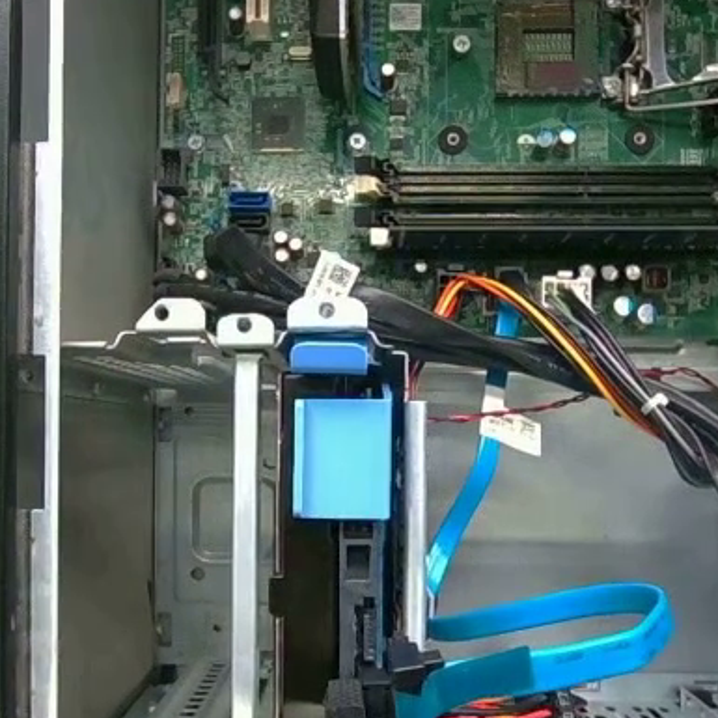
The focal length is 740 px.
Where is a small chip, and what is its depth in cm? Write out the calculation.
Position in the image: (280, 118)
Endpoints: (278, 97), (278, 151)
Span in pixels = 151 − 97 = 54 px
Real span ≈ 2.2 cm
Distance = focal length × real span / span in pixels = 740 × 2.2 / 54 = 30.1 cm
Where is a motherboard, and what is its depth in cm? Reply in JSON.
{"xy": [429, 127], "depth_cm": 29.9}
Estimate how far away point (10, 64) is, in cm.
14.7
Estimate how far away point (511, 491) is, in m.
0.316
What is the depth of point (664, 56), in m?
0.289
